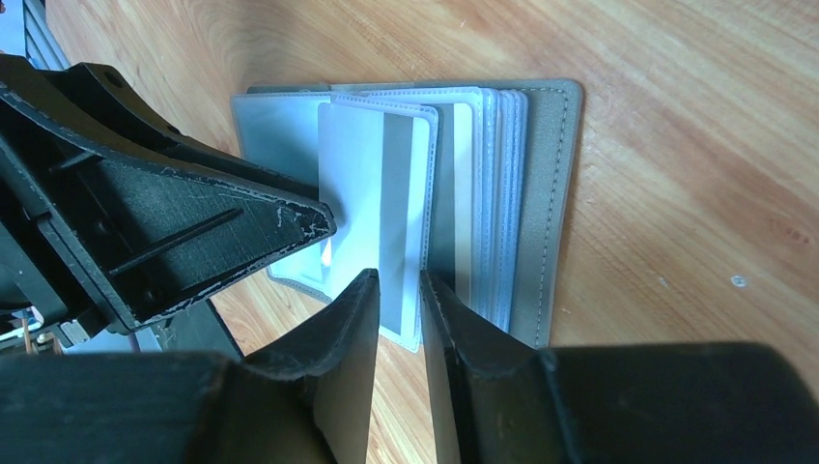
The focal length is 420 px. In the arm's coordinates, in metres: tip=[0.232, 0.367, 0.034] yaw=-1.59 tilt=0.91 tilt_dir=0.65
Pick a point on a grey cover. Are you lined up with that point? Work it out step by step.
Grey cover: at (555, 94)
Going straight down, the gripper lands at: (401, 274)
Offset right in the image ≈ 0.049 m
Offset up in the image ≈ 0.062 m
Image right, in the arm's axes = (cos(yaw), sin(yaw)) = (cos(-1.59), sin(-1.59)) = (-0.019, -1.000)
Image up, in the arm's axes = (-sin(yaw), cos(yaw)) = (1.000, -0.019)
Move = offset right × image right + offset up × image up = 0.049 × (-0.019, -1.000) + 0.062 × (1.000, -0.019) = (0.061, -0.050) m
New position = tip + move = (0.232, 0.367) + (0.061, -0.050) = (0.293, 0.317) m
Distance to move = √(0.061² + (-0.050)²) = 0.079 m
Lined up (within 0.02 m)? 0.079 ≥ 0.02, so no
